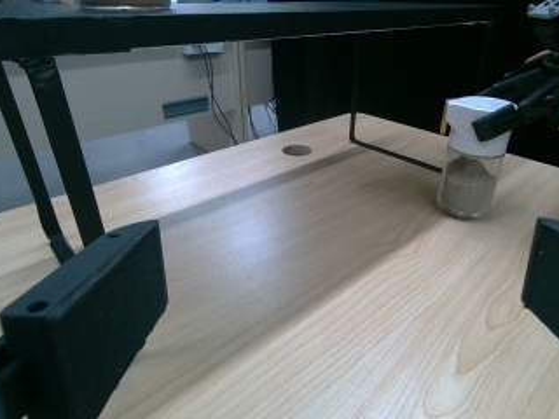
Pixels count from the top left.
* **Distance (point (x=554, y=88), the jar near (x=469, y=161)):** 12.4 centimeters.
* **range point (x=413, y=81) to point (x=275, y=79):** 74.4 centimeters.
* **the jar near (x=469, y=161) distance to camera:** 48.3 centimeters.
